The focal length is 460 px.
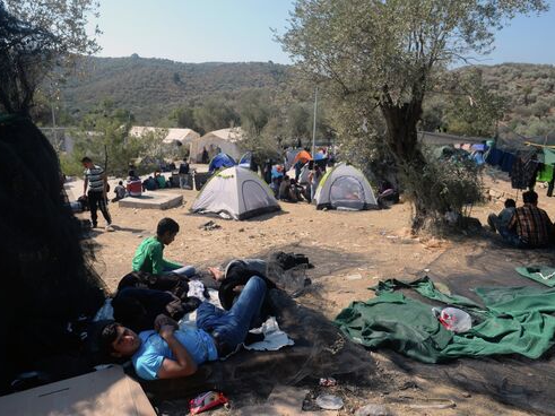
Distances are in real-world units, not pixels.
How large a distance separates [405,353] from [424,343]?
0.63ft

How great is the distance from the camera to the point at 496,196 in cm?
1450

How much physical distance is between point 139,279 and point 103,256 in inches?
143

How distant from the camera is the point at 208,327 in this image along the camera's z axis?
368 centimetres

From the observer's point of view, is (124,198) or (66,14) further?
(124,198)

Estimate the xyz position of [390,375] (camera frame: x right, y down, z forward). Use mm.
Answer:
(894, 1334, 3726)

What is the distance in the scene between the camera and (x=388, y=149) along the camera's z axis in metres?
9.81

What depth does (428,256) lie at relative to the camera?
24.8 feet

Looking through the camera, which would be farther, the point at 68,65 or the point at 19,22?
the point at 68,65

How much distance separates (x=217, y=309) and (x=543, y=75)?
4584 centimetres

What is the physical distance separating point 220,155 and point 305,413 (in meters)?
17.0

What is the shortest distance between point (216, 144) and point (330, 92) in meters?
21.5

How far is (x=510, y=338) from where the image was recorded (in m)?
4.28

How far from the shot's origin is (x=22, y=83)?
4743 millimetres

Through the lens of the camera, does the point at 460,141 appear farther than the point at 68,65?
Yes

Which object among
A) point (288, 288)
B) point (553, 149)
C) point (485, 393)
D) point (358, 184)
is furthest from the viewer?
point (553, 149)

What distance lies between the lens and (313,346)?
146 inches

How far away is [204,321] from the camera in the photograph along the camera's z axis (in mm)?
3741

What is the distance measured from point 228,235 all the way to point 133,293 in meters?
5.48

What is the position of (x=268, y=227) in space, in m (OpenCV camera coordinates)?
(-0.21, 0.44, 10.31)

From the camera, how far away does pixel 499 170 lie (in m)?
18.9

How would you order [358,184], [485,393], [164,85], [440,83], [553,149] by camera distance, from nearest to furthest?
1. [485,393]
2. [440,83]
3. [358,184]
4. [553,149]
5. [164,85]

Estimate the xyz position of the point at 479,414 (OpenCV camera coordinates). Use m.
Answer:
(1.38, 1.41, 3.25)
